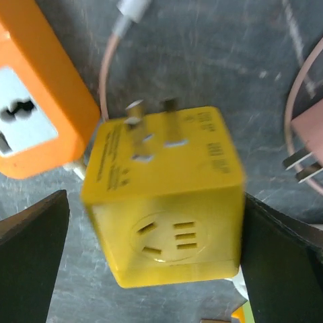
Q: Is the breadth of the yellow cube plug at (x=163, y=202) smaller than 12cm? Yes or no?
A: Yes.
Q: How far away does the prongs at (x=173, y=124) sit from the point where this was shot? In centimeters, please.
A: 13.5
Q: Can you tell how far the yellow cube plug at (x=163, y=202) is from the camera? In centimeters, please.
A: 10.4
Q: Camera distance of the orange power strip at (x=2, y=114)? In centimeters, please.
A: 12.0
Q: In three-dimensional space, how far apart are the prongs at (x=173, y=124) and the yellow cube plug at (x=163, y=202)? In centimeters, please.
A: 4.4
